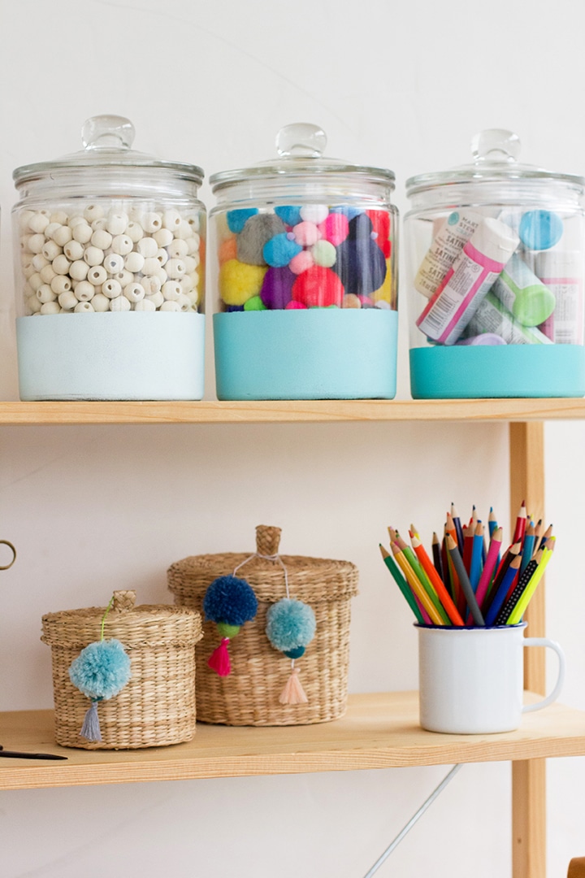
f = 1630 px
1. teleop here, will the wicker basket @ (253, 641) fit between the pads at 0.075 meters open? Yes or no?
no
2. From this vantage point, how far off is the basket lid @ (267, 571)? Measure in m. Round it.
About 1.3 meters from the camera.
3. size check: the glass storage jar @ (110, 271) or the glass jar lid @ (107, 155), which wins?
bigger is the glass storage jar
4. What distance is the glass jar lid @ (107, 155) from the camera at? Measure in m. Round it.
Approximately 1.3 meters.
